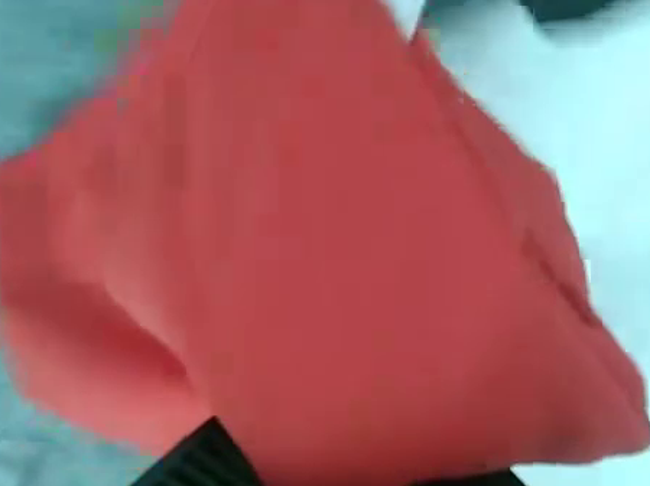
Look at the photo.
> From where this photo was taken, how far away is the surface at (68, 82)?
9.2 inches
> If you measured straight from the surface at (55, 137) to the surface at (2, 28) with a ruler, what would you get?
1.6 inches
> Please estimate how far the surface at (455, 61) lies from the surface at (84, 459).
7.6 inches
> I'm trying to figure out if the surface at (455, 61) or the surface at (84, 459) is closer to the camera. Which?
the surface at (455, 61)
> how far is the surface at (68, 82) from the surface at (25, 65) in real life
0.6 inches
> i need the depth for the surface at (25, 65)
9.3 inches
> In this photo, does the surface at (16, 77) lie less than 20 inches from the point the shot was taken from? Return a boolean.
true
